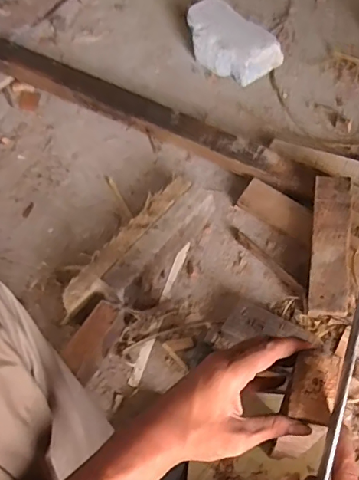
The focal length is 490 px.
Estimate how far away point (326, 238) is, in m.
0.80
